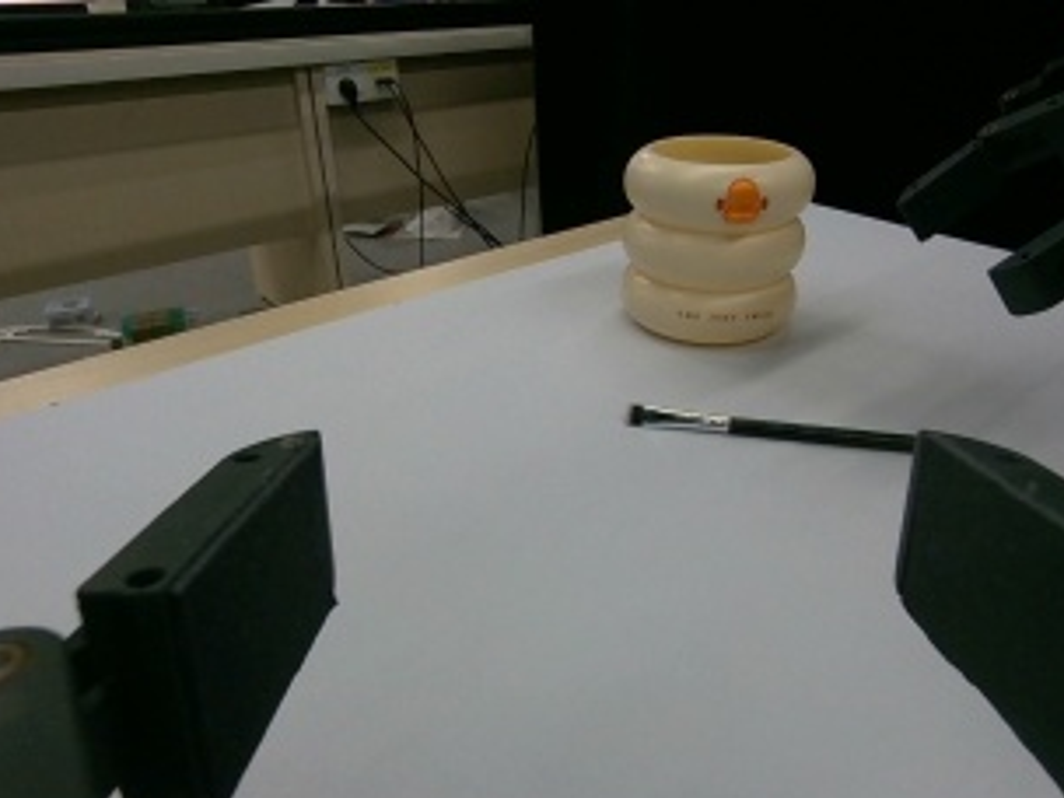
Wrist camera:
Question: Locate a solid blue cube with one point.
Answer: I don't see a solid blue cube.

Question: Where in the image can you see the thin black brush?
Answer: (768, 428)

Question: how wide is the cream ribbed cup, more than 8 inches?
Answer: No.

